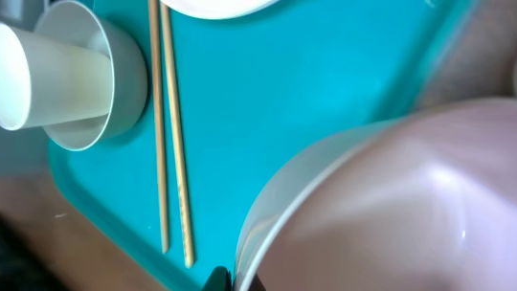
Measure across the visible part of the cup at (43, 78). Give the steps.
Actual size ≈ 6.8 cm
Edges: (29, 127), (56, 40)
Size in the image = sqrt((56 - 29)^2 + (127 - 40)^2) = 91 px
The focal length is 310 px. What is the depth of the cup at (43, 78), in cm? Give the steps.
Depth = focal length * actual size / size in the image = 310 * 6.8 / 91 = 23.2 cm
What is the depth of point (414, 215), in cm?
15.0
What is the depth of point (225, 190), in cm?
25.0
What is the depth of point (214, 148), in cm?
24.9
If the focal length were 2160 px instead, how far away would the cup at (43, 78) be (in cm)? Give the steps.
Depth = focal length * actual size / size in the image = 2160 * 6.8 / 91 = 161.4 cm
